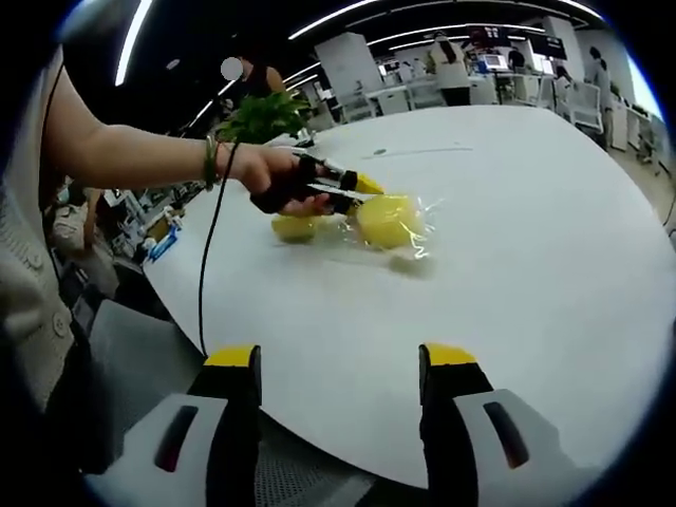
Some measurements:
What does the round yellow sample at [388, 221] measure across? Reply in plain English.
About 73mm.

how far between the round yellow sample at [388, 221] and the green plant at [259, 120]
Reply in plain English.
Just about 691mm.

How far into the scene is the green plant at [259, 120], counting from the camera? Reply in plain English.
The depth is 673mm.

